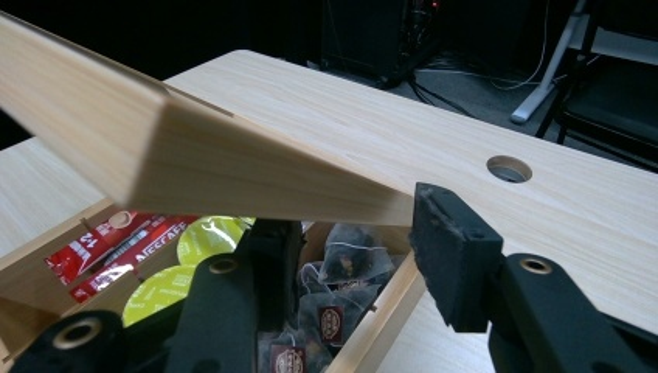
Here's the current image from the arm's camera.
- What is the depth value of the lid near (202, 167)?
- 2.0 in or so.
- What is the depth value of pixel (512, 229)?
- 13.0 in or so.
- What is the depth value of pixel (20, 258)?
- 8.9 in or so.
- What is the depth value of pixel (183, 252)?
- 8.8 in or so.
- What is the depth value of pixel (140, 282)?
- 8.8 in or so.
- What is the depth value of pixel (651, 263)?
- 11.8 in or so.
